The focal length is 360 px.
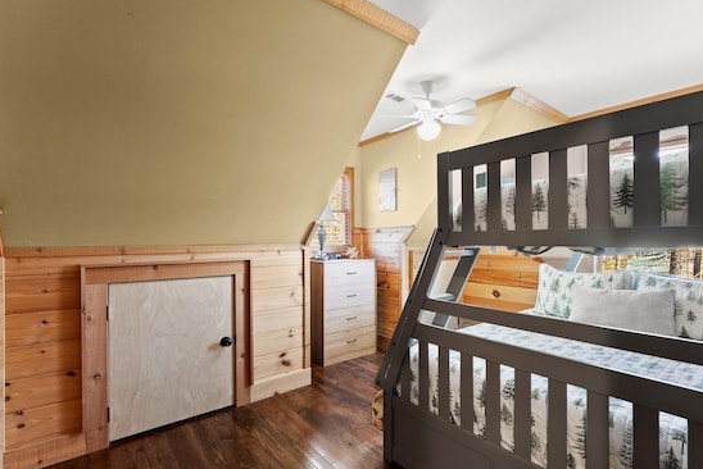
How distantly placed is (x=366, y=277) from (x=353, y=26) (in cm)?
235

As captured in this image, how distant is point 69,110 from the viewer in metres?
1.52

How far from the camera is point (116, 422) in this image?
2062 millimetres

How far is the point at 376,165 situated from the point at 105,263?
9.44 feet

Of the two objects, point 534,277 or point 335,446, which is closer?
point 335,446

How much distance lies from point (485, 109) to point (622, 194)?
219cm

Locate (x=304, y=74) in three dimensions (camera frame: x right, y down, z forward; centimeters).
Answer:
(-23, -79, 180)

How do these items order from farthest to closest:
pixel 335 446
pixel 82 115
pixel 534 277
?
pixel 534 277 → pixel 335 446 → pixel 82 115

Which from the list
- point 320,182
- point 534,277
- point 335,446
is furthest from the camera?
point 534,277

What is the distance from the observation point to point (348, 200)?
14.2 ft

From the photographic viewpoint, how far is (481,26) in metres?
1.97

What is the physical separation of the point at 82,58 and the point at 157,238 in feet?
3.50

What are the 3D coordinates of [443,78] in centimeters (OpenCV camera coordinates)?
(67, -114, 262)

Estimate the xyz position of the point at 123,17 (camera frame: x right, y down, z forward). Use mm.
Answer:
(-829, -791, 1340)

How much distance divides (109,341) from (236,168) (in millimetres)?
1227

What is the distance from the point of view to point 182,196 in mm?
2070

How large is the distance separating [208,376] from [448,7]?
8.55 feet

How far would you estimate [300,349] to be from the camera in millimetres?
2827

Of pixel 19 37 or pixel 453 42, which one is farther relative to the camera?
pixel 453 42

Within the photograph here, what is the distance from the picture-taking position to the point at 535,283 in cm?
323

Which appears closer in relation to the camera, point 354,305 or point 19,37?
point 19,37

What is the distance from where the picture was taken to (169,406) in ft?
7.32

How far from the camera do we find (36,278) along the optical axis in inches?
74.3
